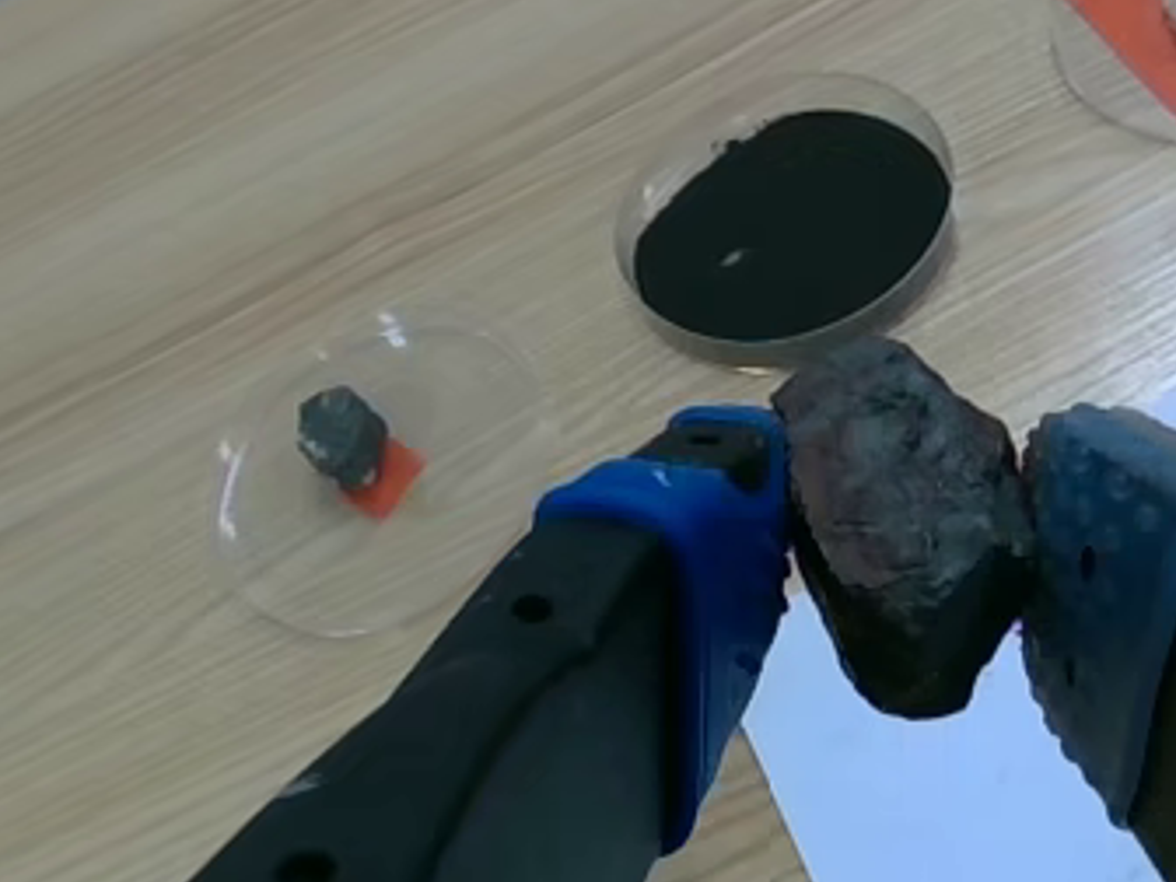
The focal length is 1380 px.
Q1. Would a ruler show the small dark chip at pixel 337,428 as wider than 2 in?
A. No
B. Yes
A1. A.

